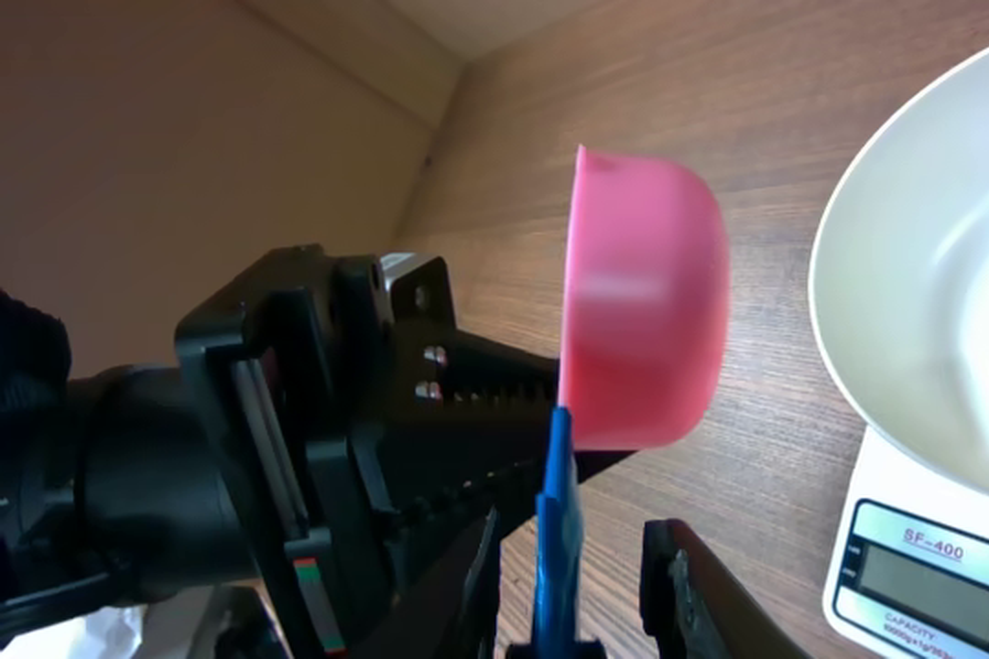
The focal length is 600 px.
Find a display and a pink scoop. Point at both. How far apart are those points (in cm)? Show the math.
Display: at (902, 579), depth: about 25.2 cm
Pink scoop: at (645, 317), depth: about 12.1 cm
Gap in the image plane: about 16.6 cm
Depth gap = 25.2 - 12.1 = 13.1 cm
Total distance = sqrt(gap in the image plane^2 + depth gap^2) = sqrt(16.6^2 + 13.1^2) = 21.1 cm
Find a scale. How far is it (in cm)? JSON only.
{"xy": [971, 575], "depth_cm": 23.4}
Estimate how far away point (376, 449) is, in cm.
12.2
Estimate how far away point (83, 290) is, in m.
0.630
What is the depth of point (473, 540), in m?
0.081
